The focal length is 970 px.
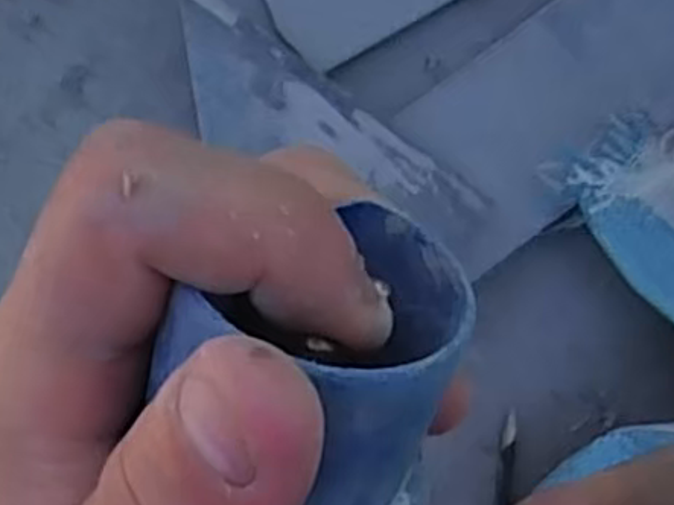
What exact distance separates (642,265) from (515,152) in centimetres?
8.7

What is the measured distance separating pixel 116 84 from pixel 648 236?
279 mm

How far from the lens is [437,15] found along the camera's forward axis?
528mm

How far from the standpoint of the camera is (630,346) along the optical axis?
545 mm

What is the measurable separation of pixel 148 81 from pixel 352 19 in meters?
0.112

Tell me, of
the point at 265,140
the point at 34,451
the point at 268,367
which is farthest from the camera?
the point at 265,140

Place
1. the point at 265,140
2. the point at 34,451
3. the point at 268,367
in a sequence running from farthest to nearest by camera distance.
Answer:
the point at 265,140 → the point at 34,451 → the point at 268,367

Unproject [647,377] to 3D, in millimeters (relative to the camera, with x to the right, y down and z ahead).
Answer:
(169, 70, 547)

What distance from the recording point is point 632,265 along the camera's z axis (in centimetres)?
48.1

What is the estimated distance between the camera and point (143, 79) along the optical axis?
51.2 cm

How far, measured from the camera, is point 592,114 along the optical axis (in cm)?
51.8

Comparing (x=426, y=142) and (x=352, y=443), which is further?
(x=426, y=142)

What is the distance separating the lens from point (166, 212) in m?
0.115

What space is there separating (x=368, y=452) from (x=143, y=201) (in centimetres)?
4.6

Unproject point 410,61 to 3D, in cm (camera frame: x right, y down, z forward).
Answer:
(3.7, -10.0, 52.2)

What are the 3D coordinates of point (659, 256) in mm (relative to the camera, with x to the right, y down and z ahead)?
(152, 2, 478)

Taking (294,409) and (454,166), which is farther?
(454,166)

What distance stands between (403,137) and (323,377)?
0.400 metres

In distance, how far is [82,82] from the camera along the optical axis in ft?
1.667

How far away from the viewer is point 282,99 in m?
0.482

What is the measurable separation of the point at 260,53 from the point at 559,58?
0.158 metres

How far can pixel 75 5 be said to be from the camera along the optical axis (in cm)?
51.0
